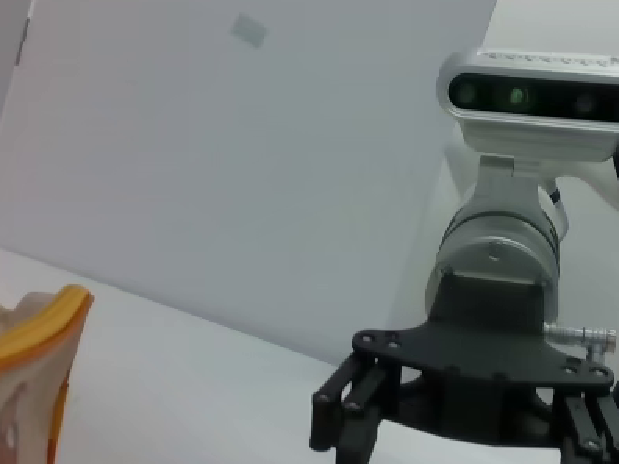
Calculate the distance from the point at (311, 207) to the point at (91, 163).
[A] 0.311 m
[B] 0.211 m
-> [B]
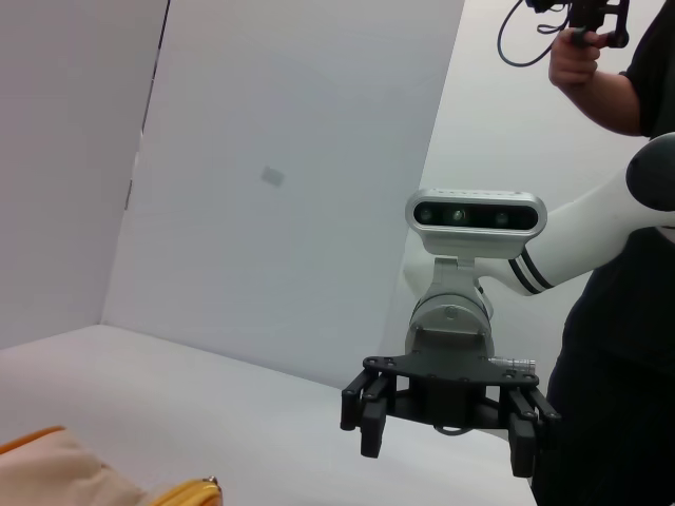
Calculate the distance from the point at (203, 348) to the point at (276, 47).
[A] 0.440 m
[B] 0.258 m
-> [A]
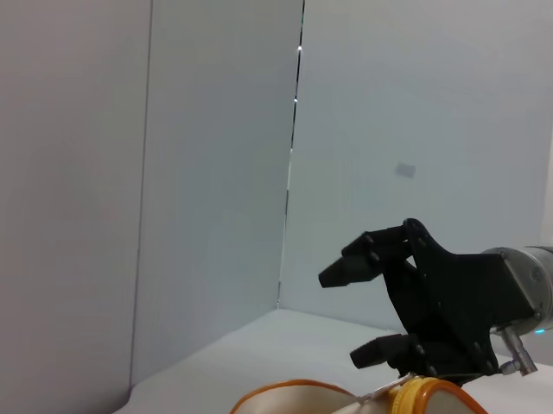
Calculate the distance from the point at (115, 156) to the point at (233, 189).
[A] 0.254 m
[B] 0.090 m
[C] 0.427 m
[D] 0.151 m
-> [A]
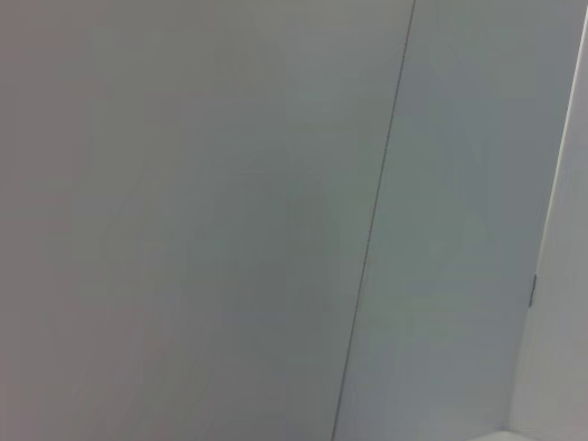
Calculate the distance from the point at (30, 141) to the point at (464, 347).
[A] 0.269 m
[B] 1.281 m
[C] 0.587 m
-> [C]
